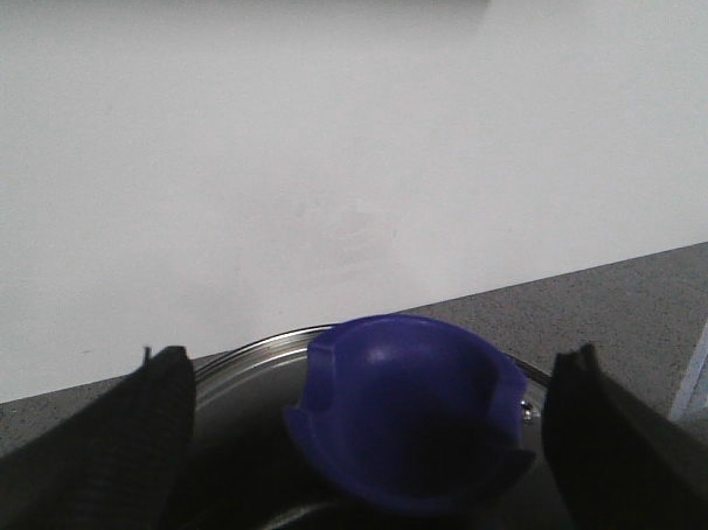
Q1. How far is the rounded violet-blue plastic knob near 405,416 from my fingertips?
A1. About 30 mm.

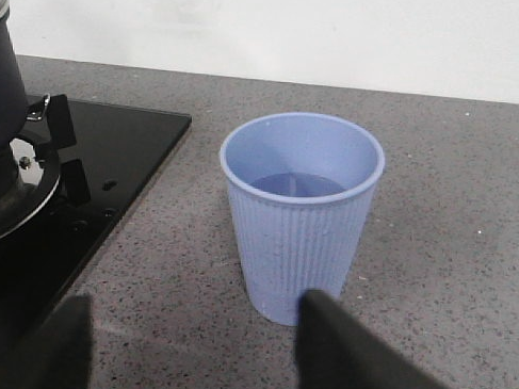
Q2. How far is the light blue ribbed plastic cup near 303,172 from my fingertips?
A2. About 210 mm.

